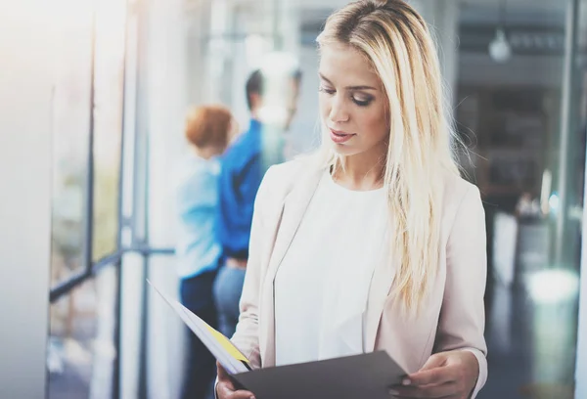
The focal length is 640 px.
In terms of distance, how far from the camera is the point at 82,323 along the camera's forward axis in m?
2.38

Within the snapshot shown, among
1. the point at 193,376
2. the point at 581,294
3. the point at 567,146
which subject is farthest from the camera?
the point at 567,146

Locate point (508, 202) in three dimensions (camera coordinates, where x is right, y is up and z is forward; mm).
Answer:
(1582, -25, 4738)

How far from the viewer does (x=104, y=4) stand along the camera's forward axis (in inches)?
82.0

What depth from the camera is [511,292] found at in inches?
163

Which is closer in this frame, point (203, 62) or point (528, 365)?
point (203, 62)

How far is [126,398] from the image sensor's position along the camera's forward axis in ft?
7.33

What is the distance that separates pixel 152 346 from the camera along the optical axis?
239 cm

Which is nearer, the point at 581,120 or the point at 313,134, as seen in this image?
the point at 313,134

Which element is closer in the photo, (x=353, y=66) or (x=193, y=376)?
(x=353, y=66)

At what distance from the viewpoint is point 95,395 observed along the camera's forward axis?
223cm

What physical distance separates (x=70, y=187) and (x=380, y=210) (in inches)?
70.0

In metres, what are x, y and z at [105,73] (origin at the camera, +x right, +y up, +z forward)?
(-0.67, 0.44, 2.27)

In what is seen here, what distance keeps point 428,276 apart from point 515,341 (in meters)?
2.68

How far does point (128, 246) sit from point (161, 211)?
0.59ft

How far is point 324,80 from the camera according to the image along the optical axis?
1551 millimetres

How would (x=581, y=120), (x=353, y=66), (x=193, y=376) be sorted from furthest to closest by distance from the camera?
(x=581, y=120) → (x=193, y=376) → (x=353, y=66)

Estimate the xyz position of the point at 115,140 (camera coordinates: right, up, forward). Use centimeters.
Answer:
(-66, 22, 240)

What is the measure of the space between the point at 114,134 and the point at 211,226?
20.0 inches

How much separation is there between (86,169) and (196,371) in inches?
38.9

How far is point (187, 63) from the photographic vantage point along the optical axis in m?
2.50

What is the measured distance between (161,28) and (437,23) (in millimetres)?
948

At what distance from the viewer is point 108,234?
2539 mm
